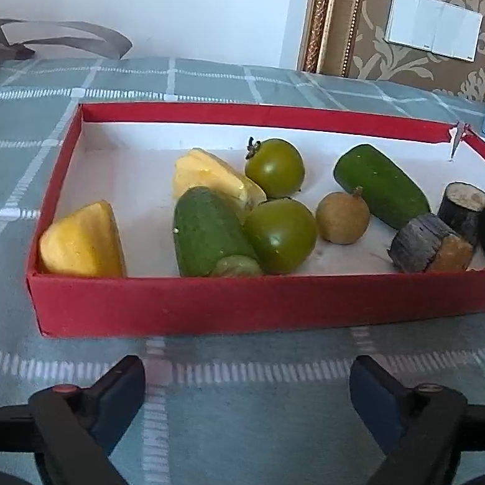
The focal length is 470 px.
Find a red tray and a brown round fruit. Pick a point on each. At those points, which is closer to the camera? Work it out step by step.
Red tray: pixel (120, 152), depth ~ 31.0 cm
Brown round fruit: pixel (341, 216), depth ~ 24.3 cm
Compare the depths: 24.3 < 31.0
Closer to the camera: brown round fruit
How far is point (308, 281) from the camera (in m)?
0.173
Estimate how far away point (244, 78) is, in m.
0.518
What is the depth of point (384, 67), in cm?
68.0
